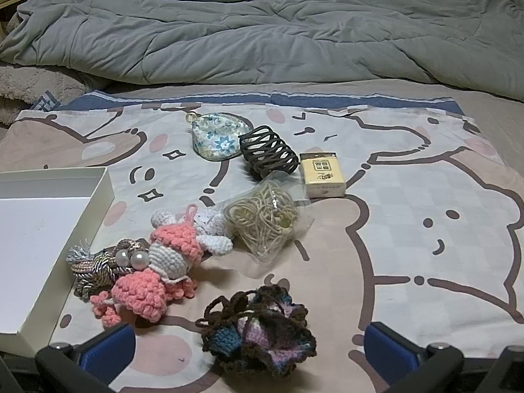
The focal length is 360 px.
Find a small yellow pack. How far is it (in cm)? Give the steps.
Position in the image: (321, 177)
Edge pixels: (302, 176), (342, 173)
Span in the image = √((342 − 302)² + (176 − 173)²) = 40 px
Actual span ≈ 5.3 cm
Distance = focal length × actual span ÷ span in the image = 360 × 5.3 ÷ 40 = 47.7 cm
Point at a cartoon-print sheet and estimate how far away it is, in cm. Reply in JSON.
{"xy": [458, 241], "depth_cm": 37.7}
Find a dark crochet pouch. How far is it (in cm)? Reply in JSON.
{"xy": [259, 335], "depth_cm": 26.4}
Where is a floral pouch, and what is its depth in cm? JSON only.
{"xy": [216, 138], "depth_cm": 51.5}
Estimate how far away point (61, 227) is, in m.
0.43
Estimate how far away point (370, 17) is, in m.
0.73
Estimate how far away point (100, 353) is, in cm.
10.1
